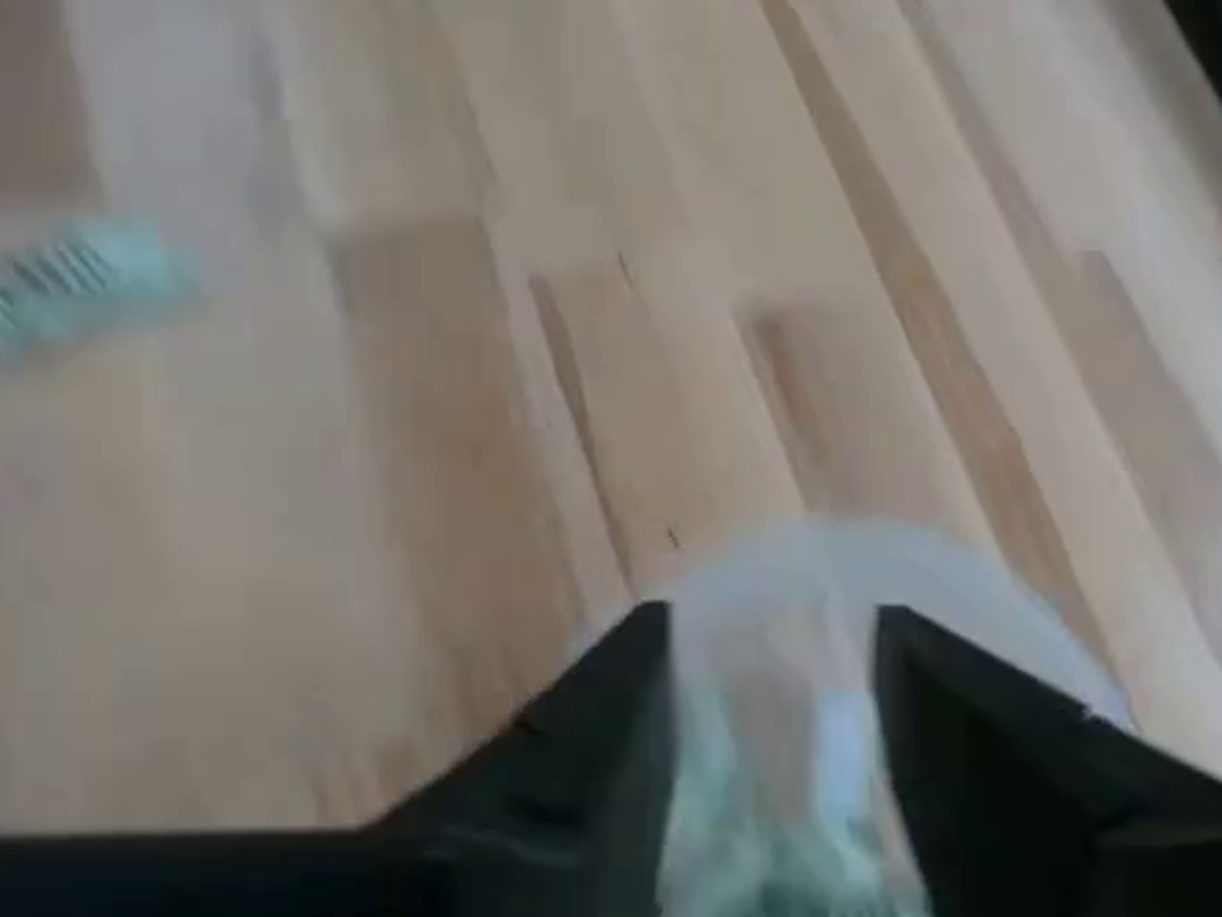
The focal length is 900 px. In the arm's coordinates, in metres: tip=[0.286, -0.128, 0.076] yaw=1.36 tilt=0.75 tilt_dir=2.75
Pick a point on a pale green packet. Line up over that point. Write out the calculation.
Pale green packet: at (780, 904)
Where the gripper would land: (683, 722)
Gap right in the image ≈ 0.018 m
Gap up in the image ≈ -0.035 m
Image right, in the arm's axes = (cos(yaw), sin(yaw)) = (cos(1.36), sin(1.36)) = (0.209, 0.978)
Image up, in the arm's axes = (-sin(yaw), cos(yaw)) = (-0.978, 0.209)
Move = gap right × image right + gap up × image up = 0.018 × (0.209, 0.978) + (-0.035) × (-0.978, 0.209) = (0.038, 0.010) m
Target = tip + move = (0.286, -0.128) + (0.038, 0.010) = (0.324, -0.118) m
Length of the move = √(0.038² + 0.010²) = 0.039 m
Lined up to begin with (within 0.02 m)? 0.039 ≥ 0.02, so no
